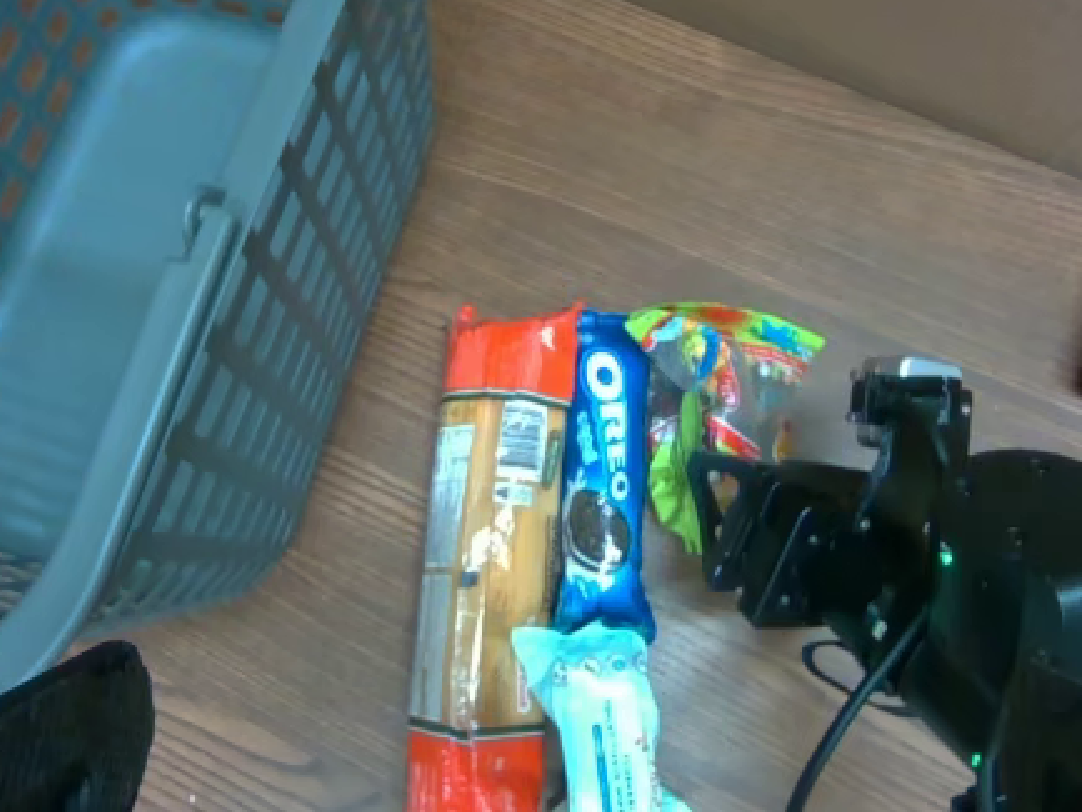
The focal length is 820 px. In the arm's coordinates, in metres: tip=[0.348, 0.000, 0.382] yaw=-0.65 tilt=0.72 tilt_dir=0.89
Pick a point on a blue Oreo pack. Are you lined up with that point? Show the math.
Blue Oreo pack: pixel (603, 455)
Where the gripper would land if lowered vertically: (539, 641)
Gap right in the picture ≈ 0.035 m
Gap up in the picture ≈ 0.102 m
Picture right, in the arm's axes = (cos(yaw), sin(yaw)) = (cos(-0.65), sin(-0.65)) = (0.796, -0.605)
Picture up, in the arm's axes = (-sin(yaw), cos(yaw)) = (0.605, 0.796)
Move = gap right × picture right + gap up × picture up = 0.035 × (0.796, -0.605) + 0.102 × (0.605, 0.796) = (0.090, 0.060) m
Target = tip + move = (0.348, 0.000) + (0.090, 0.060) = (0.438, 0.060) m
Distance to move = √(0.090² + 0.060²) = 0.108 m
Lined up (within 0.02 m)? 0.108 ≥ 0.02, so no
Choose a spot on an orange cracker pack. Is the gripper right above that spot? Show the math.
Orange cracker pack: pixel (476, 775)
Where the gripper would land if lowered vertically: (539, 641)
Gap right in the picture ≈ -0.030 m
Gap up in the picture ≈ -0.065 m
Picture right, in the arm's axes = (cos(yaw), sin(yaw)) = (cos(-0.65), sin(-0.65)) = (0.796, -0.605)
Picture up, in the arm's axes = (-sin(yaw), cos(yaw)) = (0.605, 0.796)
Move = gap right × picture right + gap up × picture up = -0.030 × (0.796, -0.605) + (-0.065) × (0.605, 0.796) = (-0.063, -0.034) m
Target = tip + move = (0.348, 0.000) + (-0.063, -0.034) = (0.285, -0.034) m
Distance to move = √((-0.063)² + (-0.034)²) = 0.072 m
Lined up (within 0.02 m)? 0.072 ≥ 0.02, so no
